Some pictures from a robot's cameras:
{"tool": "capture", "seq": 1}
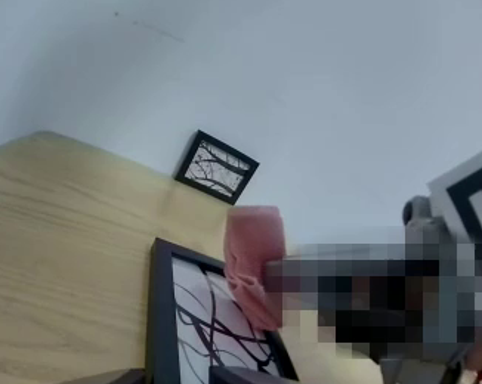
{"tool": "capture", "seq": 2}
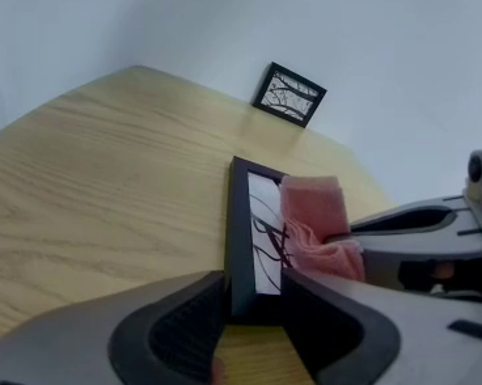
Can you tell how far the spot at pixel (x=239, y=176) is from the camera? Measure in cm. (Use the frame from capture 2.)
The depth is 18.3 cm.
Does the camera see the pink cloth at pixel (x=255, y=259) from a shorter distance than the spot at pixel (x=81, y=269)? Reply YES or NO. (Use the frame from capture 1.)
NO
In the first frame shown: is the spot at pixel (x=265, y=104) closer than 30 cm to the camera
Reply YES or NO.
NO
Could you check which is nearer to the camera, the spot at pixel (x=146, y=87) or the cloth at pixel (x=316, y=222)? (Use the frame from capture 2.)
The cloth at pixel (x=316, y=222) is closer.
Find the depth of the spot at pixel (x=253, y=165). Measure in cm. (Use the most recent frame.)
Around 20.5 cm.
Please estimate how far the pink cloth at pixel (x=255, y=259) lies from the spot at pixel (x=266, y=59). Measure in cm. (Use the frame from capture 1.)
Looks like 41.8 cm.
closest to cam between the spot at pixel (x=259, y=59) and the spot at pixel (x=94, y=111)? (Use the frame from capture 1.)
The spot at pixel (x=94, y=111) is the nearer one.
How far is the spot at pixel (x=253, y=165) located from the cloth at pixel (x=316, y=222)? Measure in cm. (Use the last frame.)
approx 9.4 cm
